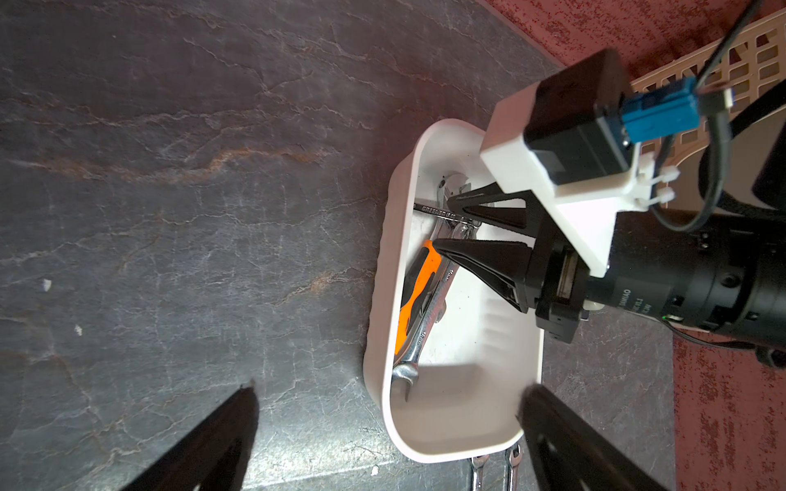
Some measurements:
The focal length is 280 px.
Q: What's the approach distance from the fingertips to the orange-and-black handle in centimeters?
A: 15.7 cm
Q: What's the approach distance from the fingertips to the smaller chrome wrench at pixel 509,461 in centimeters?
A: 11.4 cm
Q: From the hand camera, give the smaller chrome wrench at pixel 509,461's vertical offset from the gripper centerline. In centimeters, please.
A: down: 26.4 cm
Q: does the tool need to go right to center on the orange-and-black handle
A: yes
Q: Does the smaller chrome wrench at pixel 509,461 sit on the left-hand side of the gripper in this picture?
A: no
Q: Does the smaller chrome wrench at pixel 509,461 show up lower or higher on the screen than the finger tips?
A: lower
